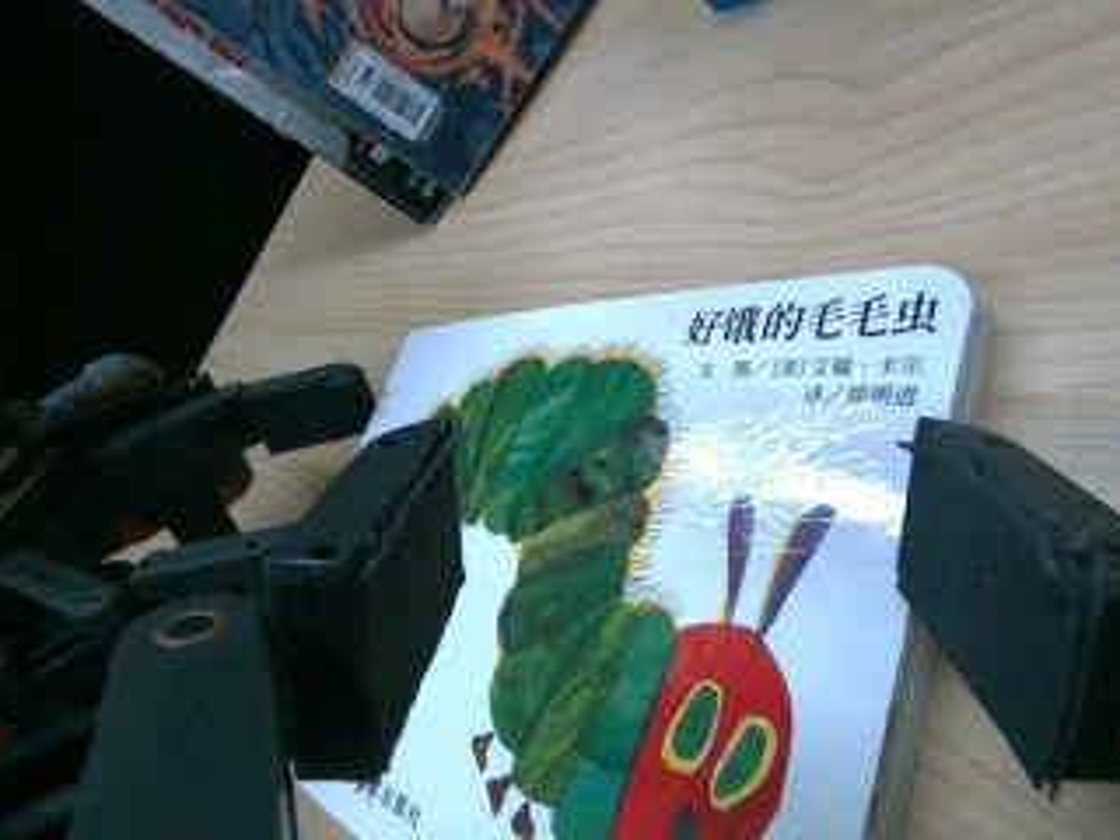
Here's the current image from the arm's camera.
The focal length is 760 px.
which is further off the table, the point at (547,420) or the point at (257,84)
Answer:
point at (257,84)
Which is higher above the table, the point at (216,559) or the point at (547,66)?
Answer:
point at (216,559)
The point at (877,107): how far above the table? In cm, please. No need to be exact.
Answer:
0
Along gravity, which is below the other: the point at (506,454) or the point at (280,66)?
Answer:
point at (506,454)
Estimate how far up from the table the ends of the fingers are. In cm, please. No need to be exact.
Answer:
4
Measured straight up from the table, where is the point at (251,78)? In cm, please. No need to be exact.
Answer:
8
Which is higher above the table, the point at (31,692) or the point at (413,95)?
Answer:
point at (31,692)
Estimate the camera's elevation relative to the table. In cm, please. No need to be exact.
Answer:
12
